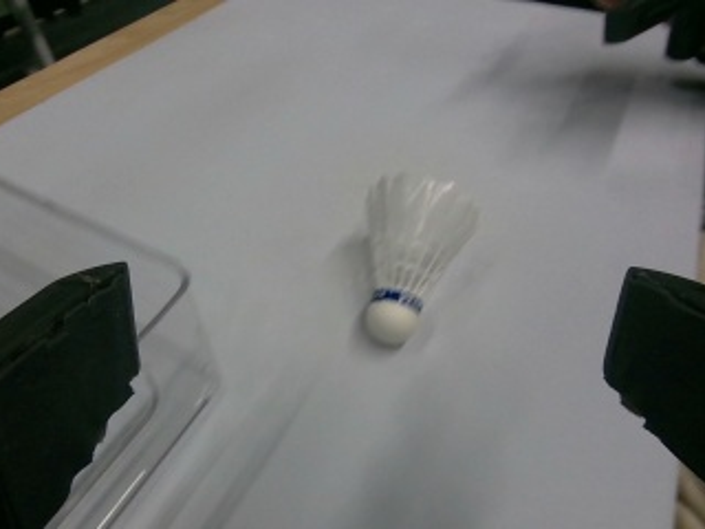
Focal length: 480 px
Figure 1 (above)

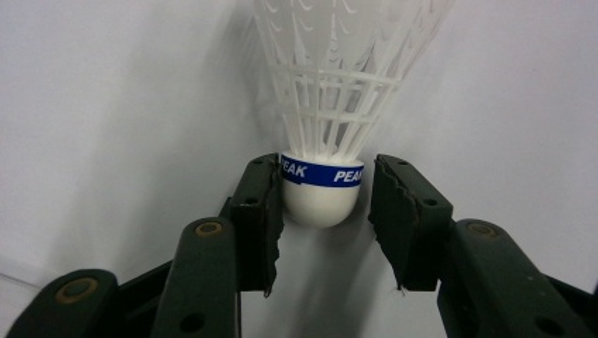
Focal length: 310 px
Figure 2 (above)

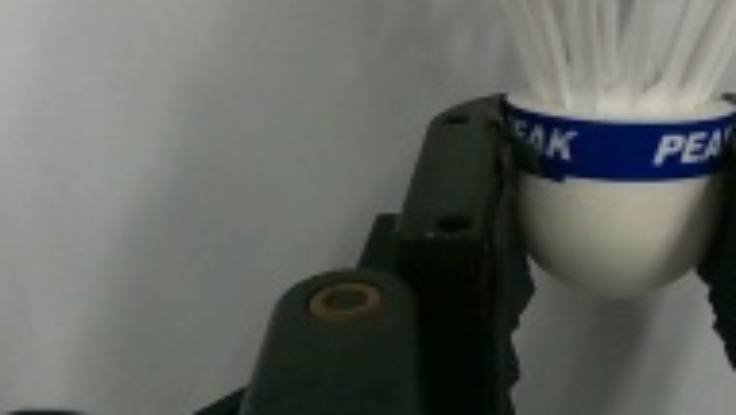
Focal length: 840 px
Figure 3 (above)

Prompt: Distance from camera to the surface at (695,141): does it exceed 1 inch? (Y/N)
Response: Y

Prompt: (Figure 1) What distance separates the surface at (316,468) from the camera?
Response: 8.0 inches

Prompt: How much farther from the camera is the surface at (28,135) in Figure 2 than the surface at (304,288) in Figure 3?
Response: 1.4 inches

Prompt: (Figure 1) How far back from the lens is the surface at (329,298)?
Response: 10.4 inches

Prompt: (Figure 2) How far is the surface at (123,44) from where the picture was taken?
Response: 4.5 inches

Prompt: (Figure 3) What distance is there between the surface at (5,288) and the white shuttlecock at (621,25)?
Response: 4.2 inches

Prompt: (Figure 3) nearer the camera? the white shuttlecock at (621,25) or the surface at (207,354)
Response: the white shuttlecock at (621,25)

